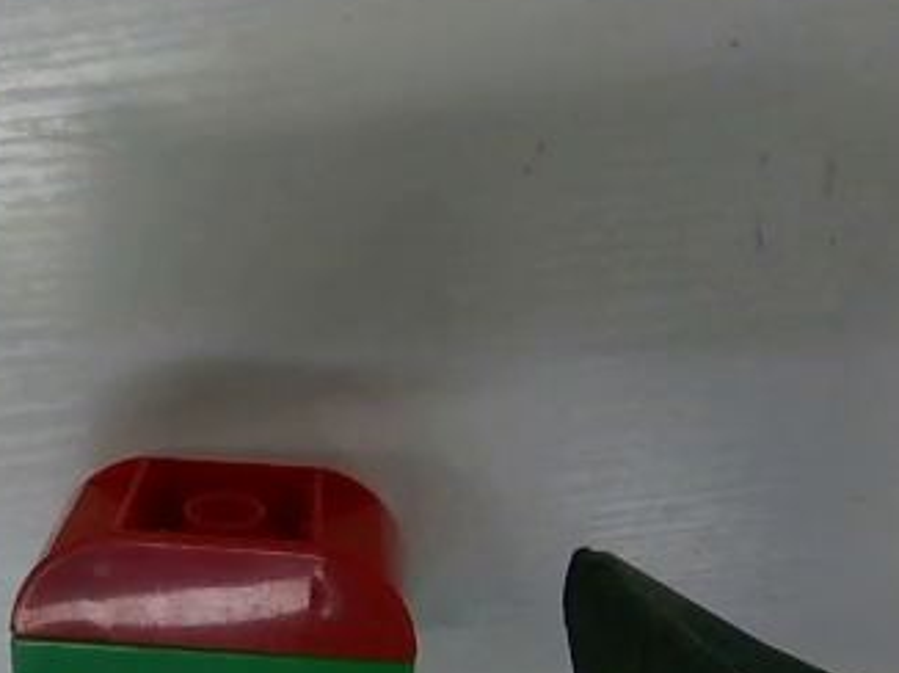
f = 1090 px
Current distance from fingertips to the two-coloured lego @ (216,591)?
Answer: About 0.6 in.
